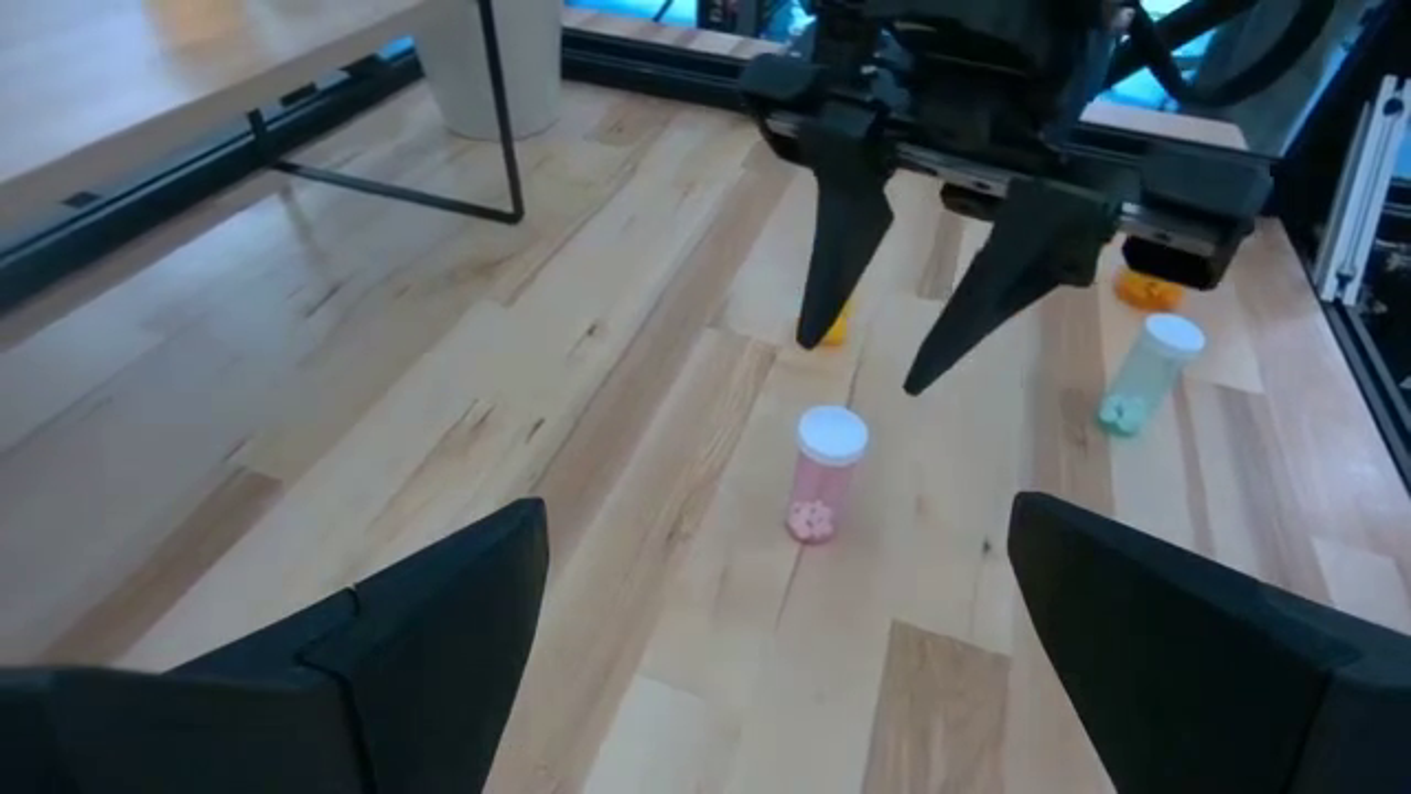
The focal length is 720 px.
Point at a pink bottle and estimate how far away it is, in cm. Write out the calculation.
Position in the image: (830, 426)
Edge pixels: (797, 471), (852, 478)
Size in pixels = √((852 - 797)² + (478 - 471)²) = 55 px
Real size ≈ 2.1 cm
Depth = focal length · real size / size in pixels = 720 · 2.1 / 55 = 27.5 cm
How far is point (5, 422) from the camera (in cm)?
33.2
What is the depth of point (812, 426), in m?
0.275
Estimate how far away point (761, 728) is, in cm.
25.2
